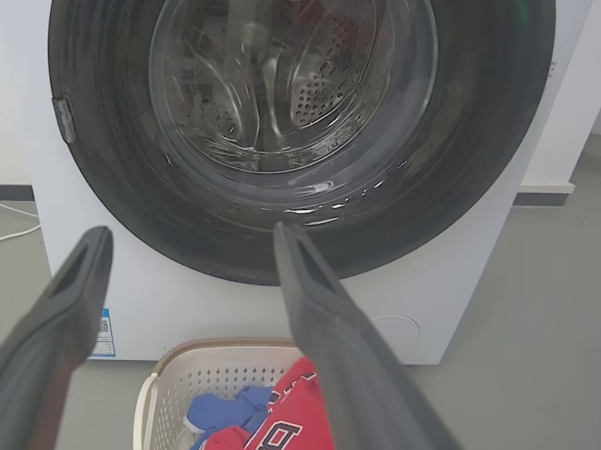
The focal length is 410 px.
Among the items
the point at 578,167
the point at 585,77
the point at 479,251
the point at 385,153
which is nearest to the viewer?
the point at 385,153

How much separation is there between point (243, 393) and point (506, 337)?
54.7 centimetres

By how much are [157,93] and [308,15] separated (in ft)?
0.61

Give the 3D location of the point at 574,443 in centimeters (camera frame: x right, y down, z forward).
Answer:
(40.1, 32.5, 68.9)

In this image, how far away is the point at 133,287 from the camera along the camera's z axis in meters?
0.55

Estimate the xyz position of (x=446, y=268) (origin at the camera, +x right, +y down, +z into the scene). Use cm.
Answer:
(19.8, 6.1, 62.2)

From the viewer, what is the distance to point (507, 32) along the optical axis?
0.42m

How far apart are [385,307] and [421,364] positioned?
0.534 feet

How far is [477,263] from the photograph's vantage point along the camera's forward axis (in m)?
0.62

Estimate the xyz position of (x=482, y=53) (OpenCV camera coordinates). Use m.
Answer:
(0.174, -0.167, 0.429)

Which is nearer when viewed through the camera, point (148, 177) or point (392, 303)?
point (148, 177)

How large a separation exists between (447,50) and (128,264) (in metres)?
0.45

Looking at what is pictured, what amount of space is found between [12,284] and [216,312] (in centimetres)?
51.8

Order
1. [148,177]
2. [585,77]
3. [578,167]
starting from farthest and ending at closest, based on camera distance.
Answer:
[578,167], [585,77], [148,177]

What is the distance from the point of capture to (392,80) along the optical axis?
1.643 feet

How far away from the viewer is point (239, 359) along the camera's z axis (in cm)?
56.7

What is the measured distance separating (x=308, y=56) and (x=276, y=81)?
45 millimetres

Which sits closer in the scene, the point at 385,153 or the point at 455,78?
the point at 455,78

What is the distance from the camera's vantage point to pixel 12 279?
78.7cm

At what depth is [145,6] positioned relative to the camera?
36.9 centimetres

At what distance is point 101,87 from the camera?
1.248 feet

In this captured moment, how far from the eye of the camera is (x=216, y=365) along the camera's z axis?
1.842ft

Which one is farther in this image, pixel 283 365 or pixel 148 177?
pixel 283 365
